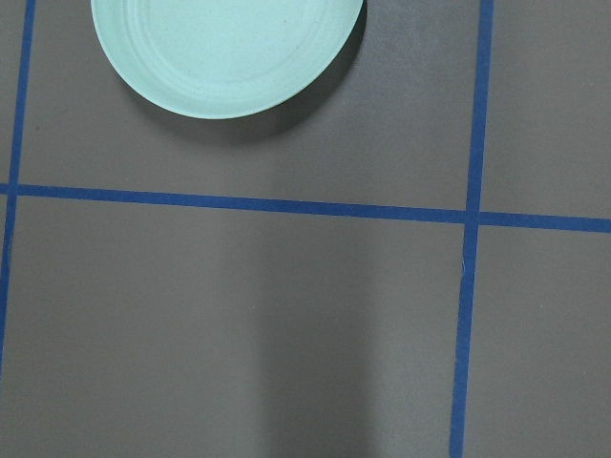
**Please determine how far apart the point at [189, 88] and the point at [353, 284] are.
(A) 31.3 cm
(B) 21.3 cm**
(B)

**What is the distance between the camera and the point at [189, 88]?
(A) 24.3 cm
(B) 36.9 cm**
(B)

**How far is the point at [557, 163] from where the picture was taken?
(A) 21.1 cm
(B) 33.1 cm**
(B)

